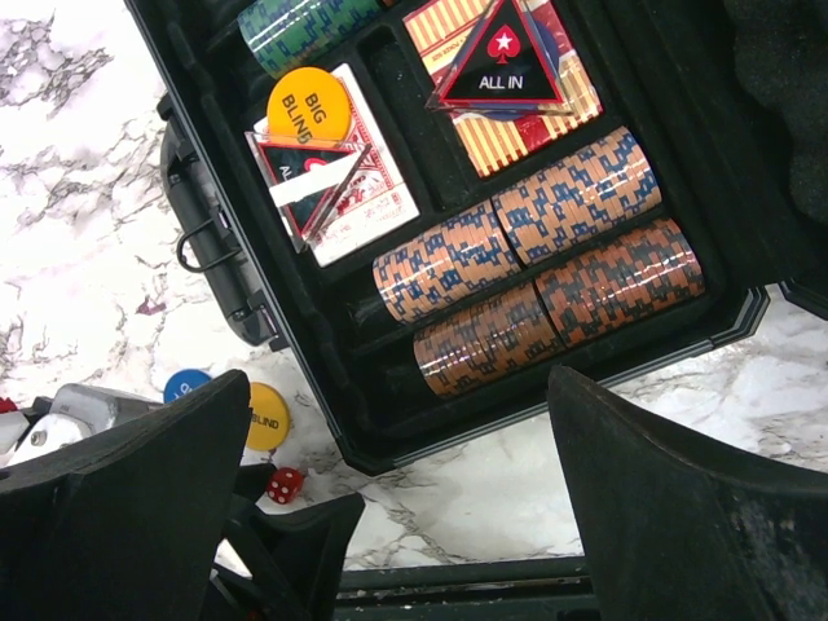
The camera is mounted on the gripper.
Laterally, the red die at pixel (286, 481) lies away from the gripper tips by 8 cm left.
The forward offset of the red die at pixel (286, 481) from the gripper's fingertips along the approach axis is 5 cm.
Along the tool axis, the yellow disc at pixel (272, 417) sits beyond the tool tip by 9 cm.
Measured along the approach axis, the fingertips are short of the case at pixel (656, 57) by 13 cm.
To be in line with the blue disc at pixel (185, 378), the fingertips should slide 16 cm left.
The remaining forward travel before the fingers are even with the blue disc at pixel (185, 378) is 12 cm.
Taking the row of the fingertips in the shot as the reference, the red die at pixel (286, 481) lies below it.
